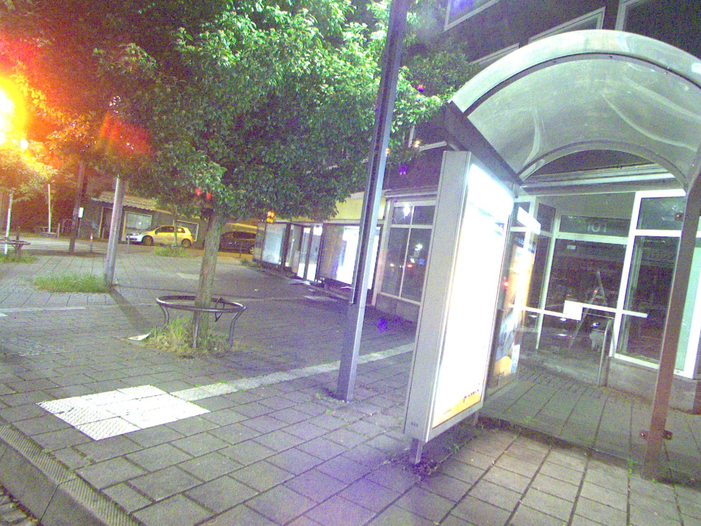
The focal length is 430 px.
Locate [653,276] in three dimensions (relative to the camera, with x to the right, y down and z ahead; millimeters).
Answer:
(10920, 463, 14875)

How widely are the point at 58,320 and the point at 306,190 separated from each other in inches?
172

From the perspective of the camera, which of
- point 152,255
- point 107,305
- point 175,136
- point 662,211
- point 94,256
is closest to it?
point 175,136

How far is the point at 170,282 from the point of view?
513 inches

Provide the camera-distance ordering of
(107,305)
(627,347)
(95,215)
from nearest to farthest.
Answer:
1. (627,347)
2. (107,305)
3. (95,215)

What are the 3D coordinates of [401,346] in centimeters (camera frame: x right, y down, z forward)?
(94, 145, 774)

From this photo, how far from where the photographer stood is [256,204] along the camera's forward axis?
19.6 ft

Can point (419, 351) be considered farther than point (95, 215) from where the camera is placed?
No

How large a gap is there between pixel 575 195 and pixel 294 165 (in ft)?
16.4

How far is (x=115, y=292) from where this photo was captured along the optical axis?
407 inches

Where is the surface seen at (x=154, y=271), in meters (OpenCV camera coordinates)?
(-6.73, 0.31, 15.42)

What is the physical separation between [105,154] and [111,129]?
3.03ft

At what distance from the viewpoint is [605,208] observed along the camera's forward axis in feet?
26.0

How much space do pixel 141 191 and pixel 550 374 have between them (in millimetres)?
6505

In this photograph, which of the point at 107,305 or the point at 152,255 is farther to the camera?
the point at 152,255

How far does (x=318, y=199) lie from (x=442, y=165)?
11.5ft

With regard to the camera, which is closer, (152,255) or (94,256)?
(94,256)

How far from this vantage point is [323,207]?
6404 mm

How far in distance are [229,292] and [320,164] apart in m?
6.98

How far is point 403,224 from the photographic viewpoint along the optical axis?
40.8 feet

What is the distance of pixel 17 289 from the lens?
9158 millimetres

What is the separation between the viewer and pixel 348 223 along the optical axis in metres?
14.3

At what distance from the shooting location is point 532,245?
8.21m
